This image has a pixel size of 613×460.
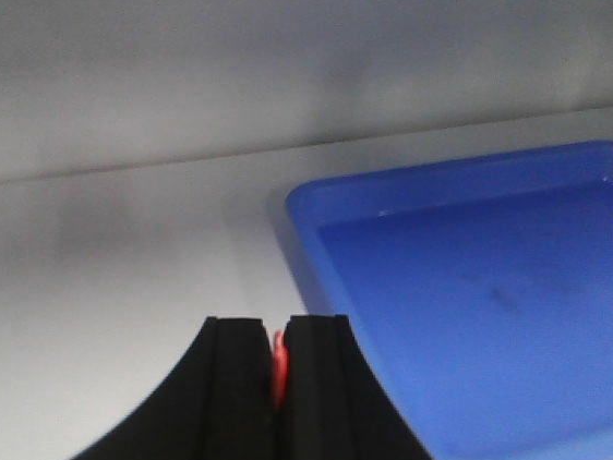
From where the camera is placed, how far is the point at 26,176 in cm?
49.1

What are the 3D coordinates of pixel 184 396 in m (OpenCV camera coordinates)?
(-0.019, 0.026, 0.084)

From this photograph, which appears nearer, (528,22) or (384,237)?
(384,237)

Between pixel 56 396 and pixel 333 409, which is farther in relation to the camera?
pixel 56 396

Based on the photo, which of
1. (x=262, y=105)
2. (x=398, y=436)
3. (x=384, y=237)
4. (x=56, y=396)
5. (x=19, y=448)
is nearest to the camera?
(x=398, y=436)

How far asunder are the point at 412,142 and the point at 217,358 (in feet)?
1.622

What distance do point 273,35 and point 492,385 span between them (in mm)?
348

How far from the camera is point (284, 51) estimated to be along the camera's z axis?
19.76 inches

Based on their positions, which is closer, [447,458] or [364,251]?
[447,458]

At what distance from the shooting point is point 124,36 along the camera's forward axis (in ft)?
1.489

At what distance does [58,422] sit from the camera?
29.0 centimetres

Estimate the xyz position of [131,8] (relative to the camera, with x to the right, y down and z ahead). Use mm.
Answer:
(-147, -186, 444)

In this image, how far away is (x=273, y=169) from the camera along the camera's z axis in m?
0.513

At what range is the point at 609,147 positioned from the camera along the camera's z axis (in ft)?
1.593

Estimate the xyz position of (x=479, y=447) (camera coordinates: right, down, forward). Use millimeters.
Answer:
(85, 108, 277)

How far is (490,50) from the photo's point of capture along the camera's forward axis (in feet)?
1.858

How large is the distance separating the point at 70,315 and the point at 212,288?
0.310ft

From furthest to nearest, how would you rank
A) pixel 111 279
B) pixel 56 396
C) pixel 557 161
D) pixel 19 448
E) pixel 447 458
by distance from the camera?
pixel 557 161, pixel 111 279, pixel 56 396, pixel 19 448, pixel 447 458

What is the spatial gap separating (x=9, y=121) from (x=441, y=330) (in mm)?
396

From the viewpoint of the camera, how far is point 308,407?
83 mm

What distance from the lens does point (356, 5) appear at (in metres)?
0.499

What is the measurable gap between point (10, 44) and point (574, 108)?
58.6 centimetres

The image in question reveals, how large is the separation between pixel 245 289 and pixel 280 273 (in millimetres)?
29
